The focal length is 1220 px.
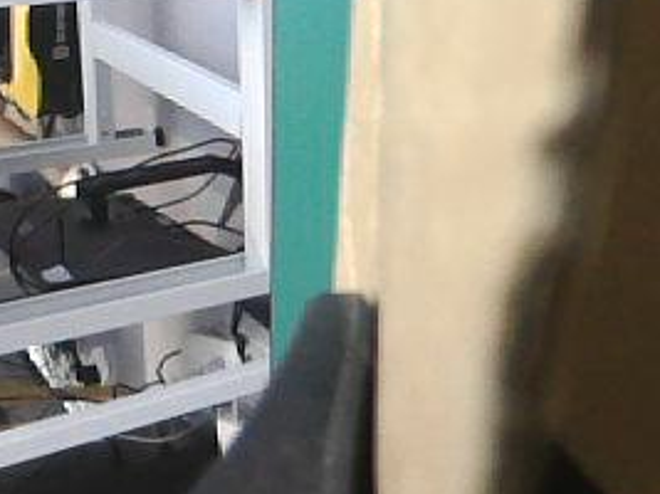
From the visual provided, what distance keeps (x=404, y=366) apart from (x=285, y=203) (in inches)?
17.11

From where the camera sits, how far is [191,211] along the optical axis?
219.4cm

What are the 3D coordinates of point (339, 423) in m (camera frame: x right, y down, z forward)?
(0.001, 0.013, 0.094)

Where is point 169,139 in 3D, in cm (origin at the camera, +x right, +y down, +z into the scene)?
(-29.8, -19.9, 227.4)

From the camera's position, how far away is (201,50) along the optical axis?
2081 millimetres

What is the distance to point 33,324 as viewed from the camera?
5.564ft

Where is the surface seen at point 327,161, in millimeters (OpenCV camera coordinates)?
(-1, -34, 493)

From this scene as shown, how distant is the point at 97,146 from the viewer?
2.32 m

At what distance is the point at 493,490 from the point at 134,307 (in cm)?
171.1

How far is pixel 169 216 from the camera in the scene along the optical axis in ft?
7.30

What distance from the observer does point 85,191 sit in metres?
2.05

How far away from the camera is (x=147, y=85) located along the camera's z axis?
2299 millimetres

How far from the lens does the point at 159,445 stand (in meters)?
1.98

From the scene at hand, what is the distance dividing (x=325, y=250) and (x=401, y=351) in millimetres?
410

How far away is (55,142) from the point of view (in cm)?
238.4
